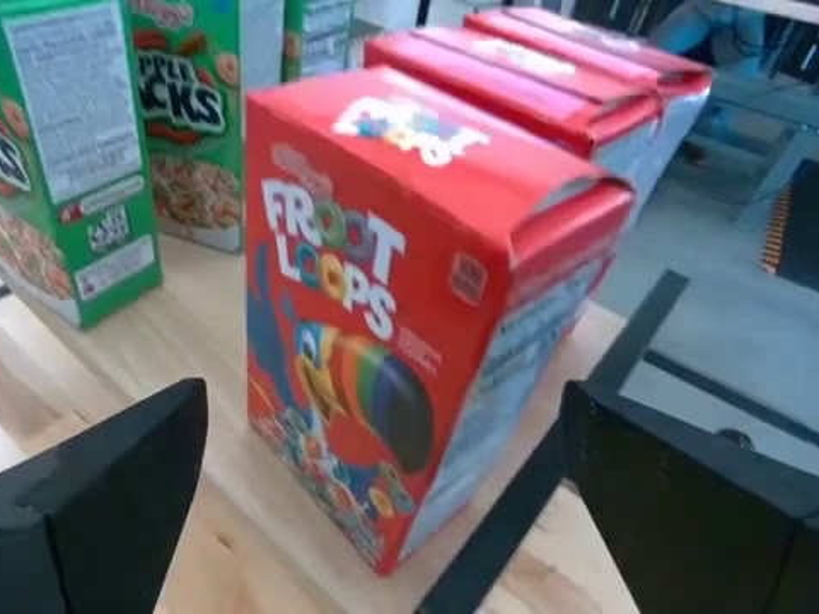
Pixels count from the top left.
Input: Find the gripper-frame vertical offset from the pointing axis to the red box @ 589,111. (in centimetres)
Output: Go 5.4 cm up.
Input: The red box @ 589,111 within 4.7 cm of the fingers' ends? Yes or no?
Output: No
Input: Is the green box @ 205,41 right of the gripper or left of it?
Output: That's left.
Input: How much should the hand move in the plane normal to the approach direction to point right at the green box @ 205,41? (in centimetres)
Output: Go 6.1 cm left and 7.8 cm up.
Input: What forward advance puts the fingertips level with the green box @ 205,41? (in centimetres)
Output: 13.7 cm.
